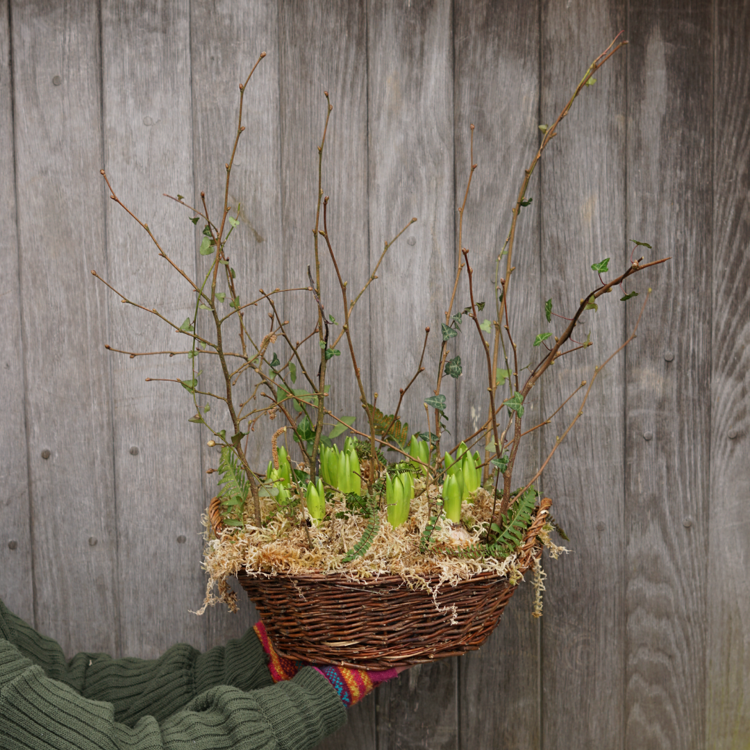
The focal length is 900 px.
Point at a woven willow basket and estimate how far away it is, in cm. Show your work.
Position in the image: (383, 612)
Edge pixels: (266, 627), (512, 594)
Size in pixels = √((512 - 266)² + (627 - 594)²) = 248 px
Real size ≈ 30.4 cm
Depth = focal length · real size / size in pixels = 900 · 30.4 / 248 = 110.3 cm
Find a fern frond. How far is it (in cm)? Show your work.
Position in the image: (506, 532)
Edge pixels: (474, 559), (536, 495)
Size in pixels = √((536 - 474)² + (559 - 495)²) = 89 px
Real size ≈ 11.2 cm
Depth = focal length · real size / size in pixels = 900 · 11.2 / 89 = 113.3 cm
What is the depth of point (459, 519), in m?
1.18
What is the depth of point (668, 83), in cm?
136.6
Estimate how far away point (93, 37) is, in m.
1.37
